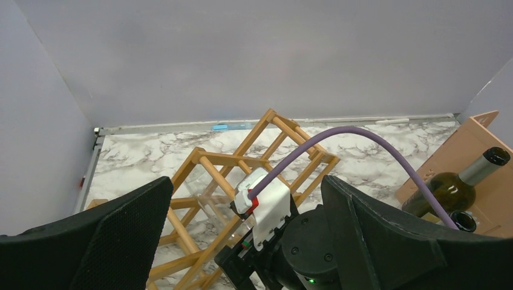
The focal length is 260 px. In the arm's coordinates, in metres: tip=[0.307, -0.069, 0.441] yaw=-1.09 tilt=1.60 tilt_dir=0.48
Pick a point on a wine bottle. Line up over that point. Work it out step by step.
Wine bottle: pixel (451, 185)
Spot straight below the gripper: (235, 275)
Gap right in the picture ~ 0.358 m
Gap up in the picture ~ 0.155 m
Picture right, in the arm's axes = (cos(yaw), sin(yaw)) = (cos(-1.09), sin(-1.09)) = (0.462, -0.887)
Picture up, in the arm's axes = (-sin(yaw), cos(yaw)) = (0.887, 0.462)
Move = gap right * picture right + gap up * picture up = 0.358 * (0.462, -0.887) + 0.155 * (0.887, 0.462) = (0.303, -0.246) m
New position = tip + move = (0.307, -0.069) + (0.303, -0.246) = (0.610, -0.315) m
Length of the move = sqrt(0.303**2 + (-0.246)**2) = 0.390 m
Lined up before moving (within 0.02 m)? 0.390 >= 0.02, so no
